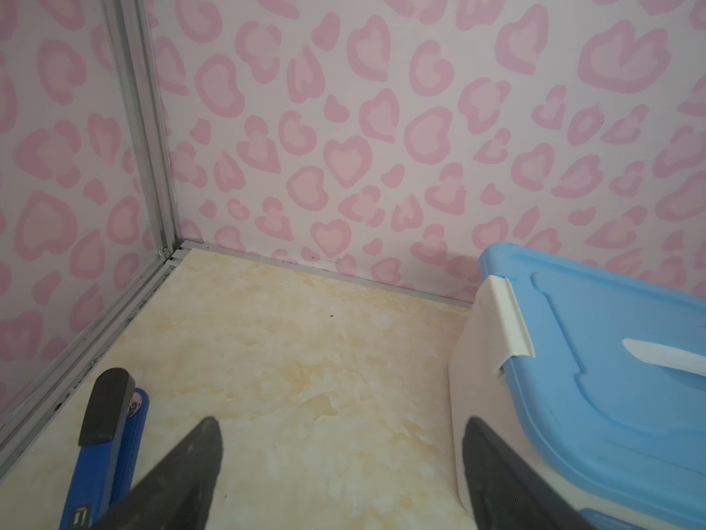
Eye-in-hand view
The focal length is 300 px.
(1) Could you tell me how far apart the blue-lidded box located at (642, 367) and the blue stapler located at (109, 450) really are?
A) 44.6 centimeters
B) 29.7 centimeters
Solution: A
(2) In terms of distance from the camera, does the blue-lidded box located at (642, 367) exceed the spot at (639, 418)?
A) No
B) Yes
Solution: B
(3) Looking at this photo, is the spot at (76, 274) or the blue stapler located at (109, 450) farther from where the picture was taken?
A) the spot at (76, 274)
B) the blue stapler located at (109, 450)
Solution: A
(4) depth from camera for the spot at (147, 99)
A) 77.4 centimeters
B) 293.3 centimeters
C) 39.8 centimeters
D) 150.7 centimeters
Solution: C
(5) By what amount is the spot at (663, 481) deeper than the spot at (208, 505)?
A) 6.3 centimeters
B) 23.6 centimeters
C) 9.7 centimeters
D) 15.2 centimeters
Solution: C
